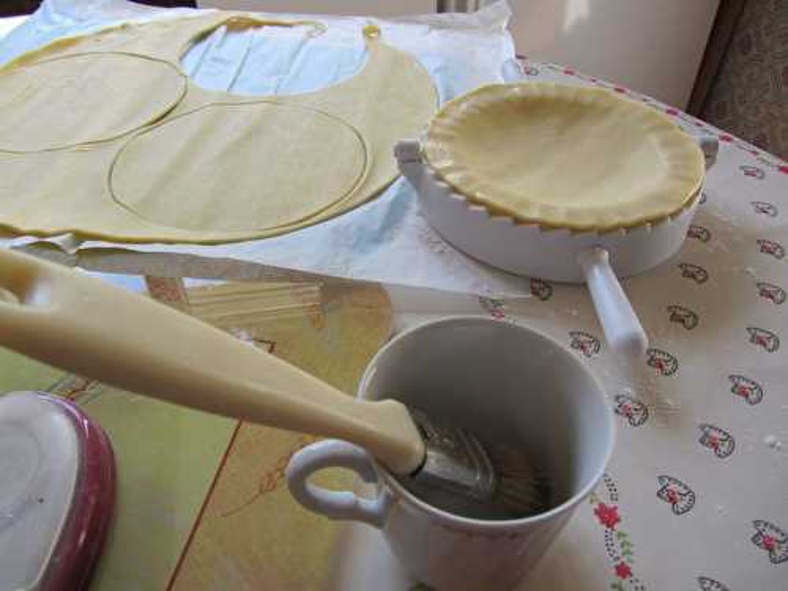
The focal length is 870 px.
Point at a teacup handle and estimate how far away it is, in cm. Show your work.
Location: (333, 497)
Edges: (293, 456), (386, 512)
Apparent size = √((386 - 293)² + (512 - 456)²) = 109 px
True size ≈ 3.5 cm
Depth = focal length × true size / apparent size = 870 × 3.5 / 109 = 27.9 cm
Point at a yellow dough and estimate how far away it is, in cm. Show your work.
Location: (564, 155)
Edges: (426, 136), (703, 174)
Apparent size = √((703 - 426)² + (174 - 136)²) = 280 px
True size ≈ 14.2 cm
Depth = focal length × true size / apparent size = 870 × 14.2 / 280 = 44.1 cm
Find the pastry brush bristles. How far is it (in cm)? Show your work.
Location: (517, 483)
Edges: (497, 445), (535, 514)
Apparent size = √((535 - 497)² + (514 - 445)²) = 79 px
True size ≈ 2.8 cm
Depth = focal length × true size / apparent size = 870 × 2.8 / 79 = 30.8 cm
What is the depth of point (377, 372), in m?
0.289
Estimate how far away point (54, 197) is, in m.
0.473
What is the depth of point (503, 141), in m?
0.455
